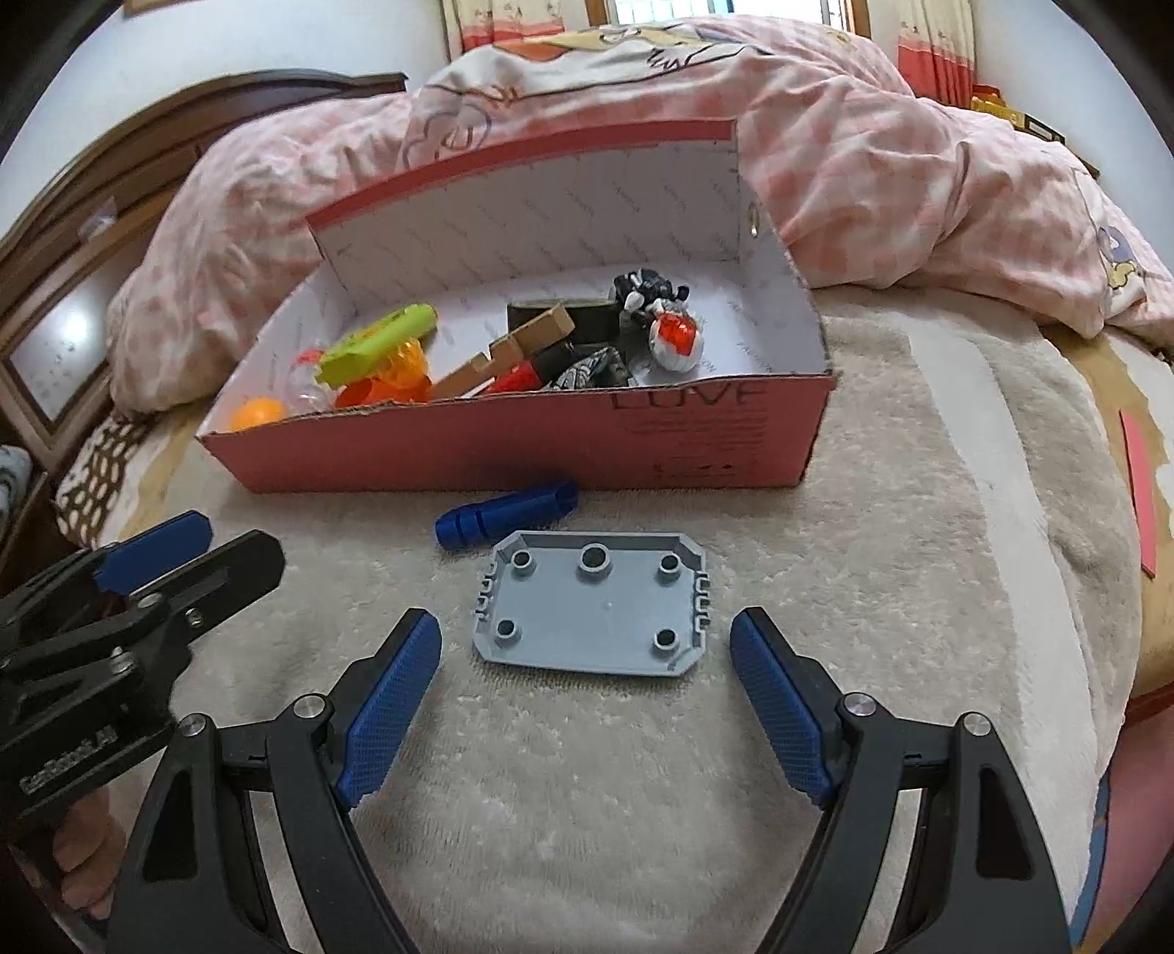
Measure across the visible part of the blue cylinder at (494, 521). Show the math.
Actual size ≈ 5.1 cm
Edge pixels: (435, 536), (577, 501)
Size in the image = √((577 − 435)² + (536 − 501)²) = 146 px
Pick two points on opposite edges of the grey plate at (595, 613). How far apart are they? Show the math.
Actual size ≈ 7.1 cm
Edge pixels: (476, 601), (709, 606)
Size in the image = √((709 − 476)² + (606 − 601)²) = 233 px
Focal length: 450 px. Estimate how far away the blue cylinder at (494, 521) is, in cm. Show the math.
Depth = focal length × actual size / size in the image = 450 × 5.1 / 146 = 15.7 cm
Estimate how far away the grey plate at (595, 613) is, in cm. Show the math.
Depth = focal length × actual size / size in the image = 450 × 7.1 / 233 = 13.7 cm
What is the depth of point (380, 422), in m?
0.140
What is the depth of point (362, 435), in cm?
14.8
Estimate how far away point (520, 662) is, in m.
0.120
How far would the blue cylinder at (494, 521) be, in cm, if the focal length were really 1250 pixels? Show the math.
Depth = focal length × actual size / size in the image = 1250 × 5.1 / 146 = 43.7 cm
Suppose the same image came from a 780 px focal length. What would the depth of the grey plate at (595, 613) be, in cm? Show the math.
Depth = focal length × actual size / size in the image = 780 × 7.1 / 233 = 23.8 cm
